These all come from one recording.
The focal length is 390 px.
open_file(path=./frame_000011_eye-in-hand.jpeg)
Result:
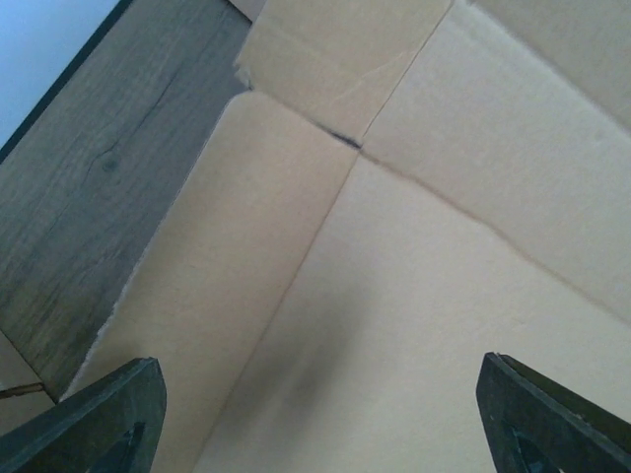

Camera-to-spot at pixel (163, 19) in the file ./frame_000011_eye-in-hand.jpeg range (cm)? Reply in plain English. The distance between the lens and the spot at pixel (163, 19) in the file ./frame_000011_eye-in-hand.jpeg is 33.5 centimetres.
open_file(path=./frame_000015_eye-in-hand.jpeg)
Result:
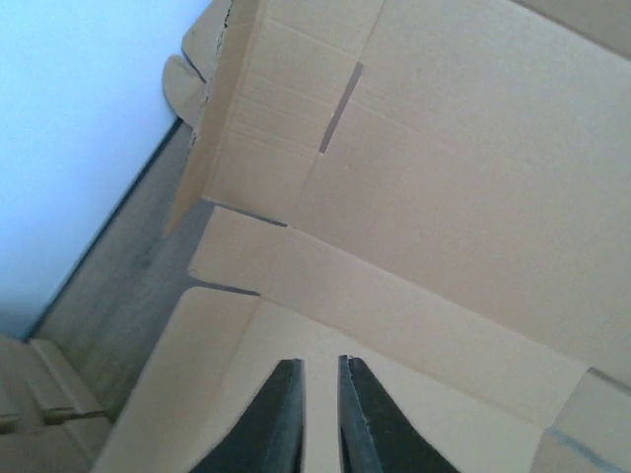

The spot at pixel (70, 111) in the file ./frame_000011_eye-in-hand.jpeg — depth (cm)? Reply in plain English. The spot at pixel (70, 111) in the file ./frame_000011_eye-in-hand.jpeg lies at roughly 33.3 centimetres from the camera.
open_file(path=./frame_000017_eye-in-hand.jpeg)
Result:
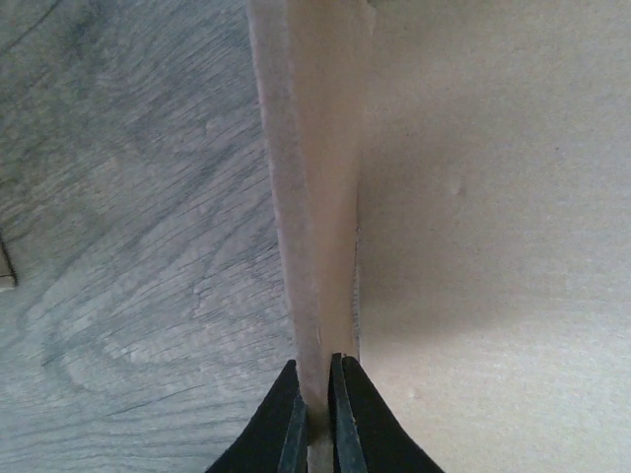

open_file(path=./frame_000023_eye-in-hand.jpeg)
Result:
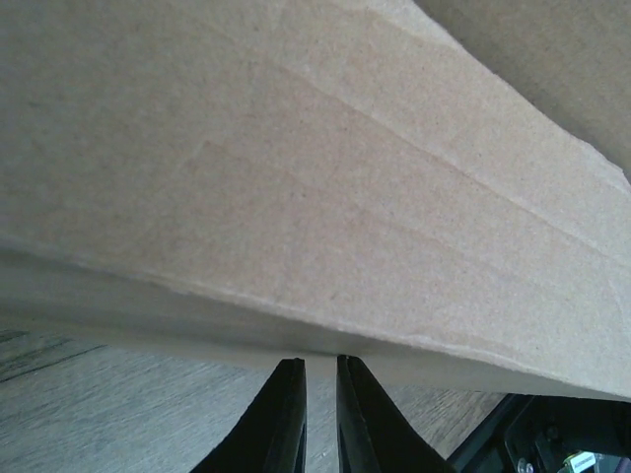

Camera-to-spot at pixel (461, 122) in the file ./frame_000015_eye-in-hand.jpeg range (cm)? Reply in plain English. Seen from the camera, the spot at pixel (461, 122) in the file ./frame_000015_eye-in-hand.jpeg lies at a depth of 23.6 centimetres.
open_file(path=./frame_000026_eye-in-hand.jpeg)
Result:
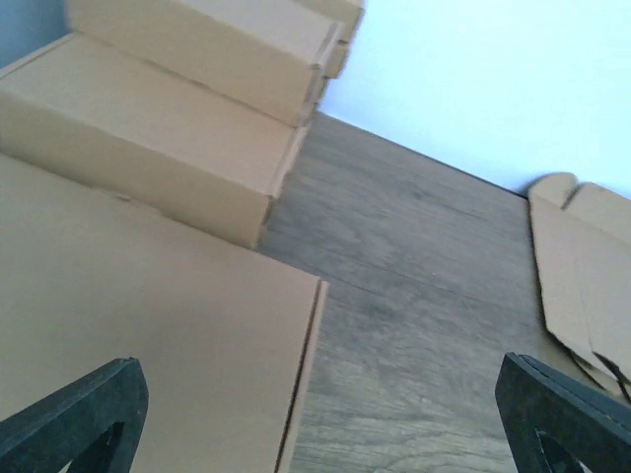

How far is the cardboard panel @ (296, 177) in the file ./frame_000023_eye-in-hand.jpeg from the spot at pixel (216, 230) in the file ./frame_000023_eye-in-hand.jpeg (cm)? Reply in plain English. The distance of the cardboard panel @ (296, 177) in the file ./frame_000023_eye-in-hand.jpeg from the spot at pixel (216, 230) in the file ./frame_000023_eye-in-hand.jpeg is about 2.1 centimetres.
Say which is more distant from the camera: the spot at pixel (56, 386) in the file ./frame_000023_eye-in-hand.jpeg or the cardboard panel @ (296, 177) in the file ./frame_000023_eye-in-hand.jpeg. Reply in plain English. In terms of distance to the camera, between the spot at pixel (56, 386) in the file ./frame_000023_eye-in-hand.jpeg and the cardboard panel @ (296, 177) in the file ./frame_000023_eye-in-hand.jpeg the larger belongs to the spot at pixel (56, 386) in the file ./frame_000023_eye-in-hand.jpeg.
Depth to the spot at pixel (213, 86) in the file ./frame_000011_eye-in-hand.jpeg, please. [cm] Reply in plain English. Measured from the camera, the spot at pixel (213, 86) in the file ./frame_000011_eye-in-hand.jpeg is 31.2 centimetres away.
